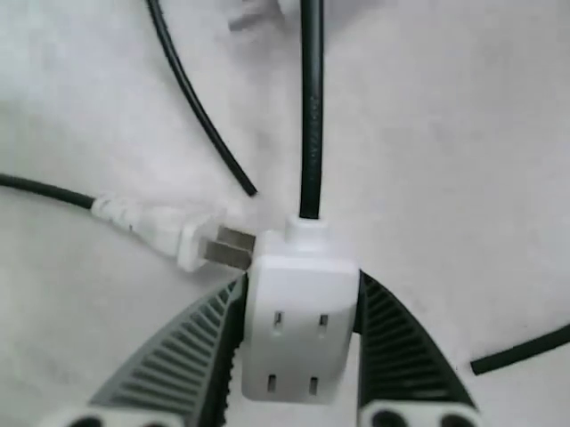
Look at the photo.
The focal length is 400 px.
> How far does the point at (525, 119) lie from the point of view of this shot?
11.4 cm.
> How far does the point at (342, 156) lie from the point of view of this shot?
12.1 cm.
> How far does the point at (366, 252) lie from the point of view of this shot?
12.9 cm.
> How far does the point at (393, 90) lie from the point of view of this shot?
11.4 cm.
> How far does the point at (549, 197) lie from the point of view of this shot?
12.0 cm.
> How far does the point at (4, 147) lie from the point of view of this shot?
12.7 cm.
